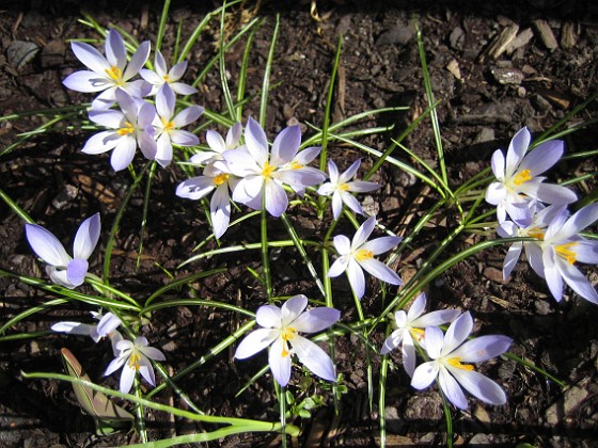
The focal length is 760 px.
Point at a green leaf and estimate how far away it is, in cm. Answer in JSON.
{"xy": [96, 400], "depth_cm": 41.0}
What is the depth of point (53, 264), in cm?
37.2
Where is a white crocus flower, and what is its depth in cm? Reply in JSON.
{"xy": [290, 338], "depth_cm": 35.8}
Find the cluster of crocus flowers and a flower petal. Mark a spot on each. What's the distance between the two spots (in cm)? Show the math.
Cluster of crocus flowers: pixel (132, 102), depth ≈ 36.8 cm
Flower petal: pixel (46, 245), depth ≈ 36.6 cm
Offset across the image ≈ 8.1 cm
Depth offset = 36.8 − 36.6 = 0.2 cm
Distance = √(offset across the image² + depth offset²) = √(8.1² + 0.2²) = 8.1 cm
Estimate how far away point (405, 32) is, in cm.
50.5
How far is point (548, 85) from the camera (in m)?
0.482
